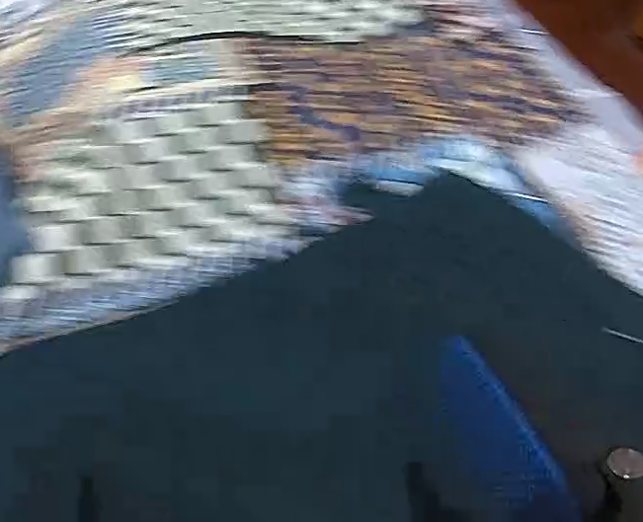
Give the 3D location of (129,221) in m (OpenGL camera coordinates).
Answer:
(-0.109, 0.022, -0.335)

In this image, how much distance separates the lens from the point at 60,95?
389 mm

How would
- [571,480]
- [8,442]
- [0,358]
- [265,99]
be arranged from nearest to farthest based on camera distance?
[571,480] < [8,442] < [0,358] < [265,99]

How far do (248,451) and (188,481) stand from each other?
2.9 cm

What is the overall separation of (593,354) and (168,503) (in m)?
0.21

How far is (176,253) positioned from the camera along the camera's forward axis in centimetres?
34.3

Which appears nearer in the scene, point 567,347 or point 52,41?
point 567,347

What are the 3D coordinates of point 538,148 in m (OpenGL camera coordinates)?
(0.168, 0.079, -0.437)

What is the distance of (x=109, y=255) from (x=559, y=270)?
0.25 meters

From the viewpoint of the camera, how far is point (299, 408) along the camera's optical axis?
0.881 ft

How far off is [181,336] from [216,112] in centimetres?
15.6

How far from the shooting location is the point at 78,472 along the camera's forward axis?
0.795 feet

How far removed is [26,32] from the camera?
1.611 feet

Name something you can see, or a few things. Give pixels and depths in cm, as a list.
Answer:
- pants (302, 419): 26.4 cm

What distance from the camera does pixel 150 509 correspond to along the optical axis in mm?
233

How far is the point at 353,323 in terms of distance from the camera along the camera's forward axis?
0.30m

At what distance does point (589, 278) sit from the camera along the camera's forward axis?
0.32 metres

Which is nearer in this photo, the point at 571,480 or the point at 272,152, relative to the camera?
the point at 571,480
